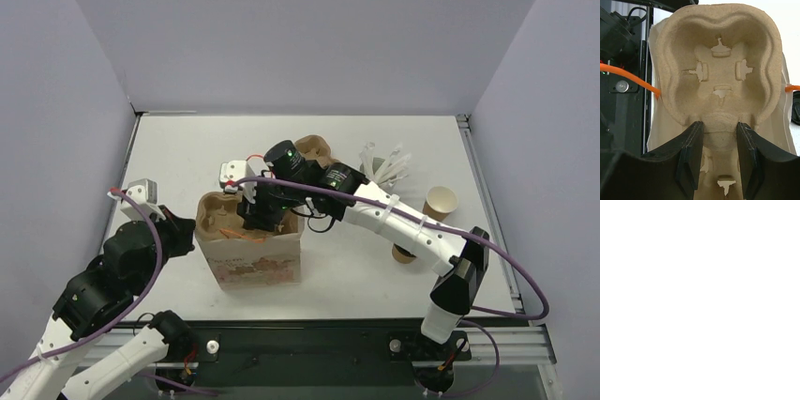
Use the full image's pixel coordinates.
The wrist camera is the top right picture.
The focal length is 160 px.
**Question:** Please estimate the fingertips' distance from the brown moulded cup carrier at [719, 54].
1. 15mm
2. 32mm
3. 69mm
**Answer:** 3.

